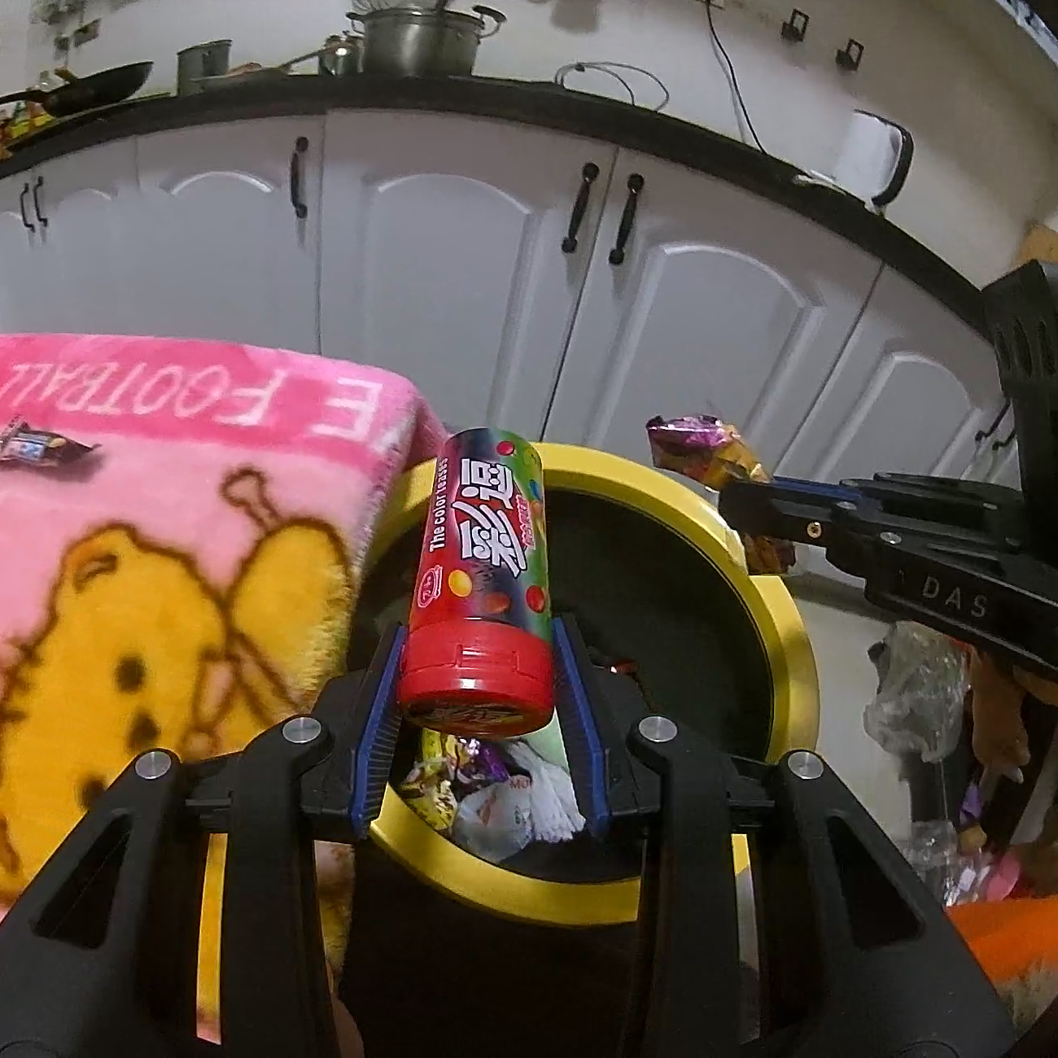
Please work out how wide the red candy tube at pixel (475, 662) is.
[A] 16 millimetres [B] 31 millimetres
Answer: B
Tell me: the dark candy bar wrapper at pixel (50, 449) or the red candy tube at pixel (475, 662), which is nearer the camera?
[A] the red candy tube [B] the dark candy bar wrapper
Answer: A
